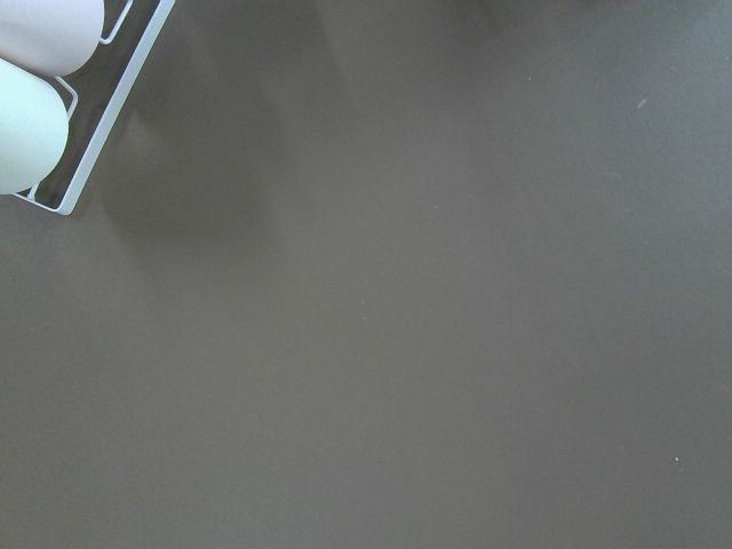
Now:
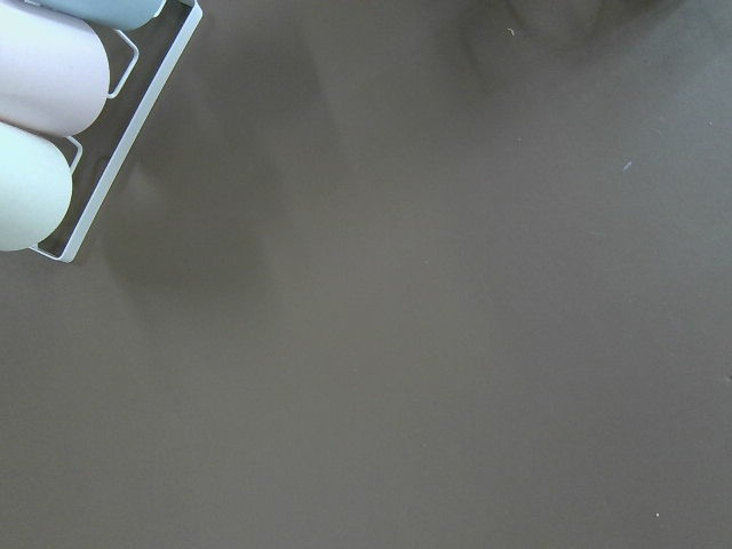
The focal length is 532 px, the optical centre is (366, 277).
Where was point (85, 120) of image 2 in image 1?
[81, 57]
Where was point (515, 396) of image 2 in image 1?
[529, 341]
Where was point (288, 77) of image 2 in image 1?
[289, 18]
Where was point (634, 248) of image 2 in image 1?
[649, 188]
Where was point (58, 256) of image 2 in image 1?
[56, 208]
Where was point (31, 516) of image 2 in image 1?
[37, 473]
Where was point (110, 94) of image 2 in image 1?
[104, 39]
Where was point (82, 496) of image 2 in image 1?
[89, 452]
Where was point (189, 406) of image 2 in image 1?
[195, 359]
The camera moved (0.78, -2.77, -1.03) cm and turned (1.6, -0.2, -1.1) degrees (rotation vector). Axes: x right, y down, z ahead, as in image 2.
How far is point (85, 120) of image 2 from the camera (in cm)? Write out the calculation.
Match in image 1: (81, 57)
Lens distortion: small
Without the rotation = (81, 57) rotated by (-1.6, 0.2, 1.1) degrees = (91, 69)
Shift in y = 69 - 120 = -51 px
Pixels from centre = 69 - 277 = -208 px
Depth = (focal length × move down - pixels from centre × move ahead) / shift = (532 × (-2.77) - (-208) × (-1.03)) / (-51) = (-1473.64 - 214.24) / (-51) = -1687.88 / (-51) = 33.1 cm
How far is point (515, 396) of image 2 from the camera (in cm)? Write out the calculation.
Match in image 1: (529, 341)
Lens distortion: small
Without the rotation = (529, 341) rotated by (-1.6, 0.2, 1.1) degrees = (530, 359)
Shift in y = 359 - 396 = -37 px
Pixels from centre = 359 - 277 = 82 px
Depth = (focal length × move down - pixels from centre × move ahead) / shift = (532 × (-2.77) - 82 × (-1.03)) / (-37) = (-1473.64 - (-84.46)) / (-37) = -1389.18 / (-37) = 37.5 cm
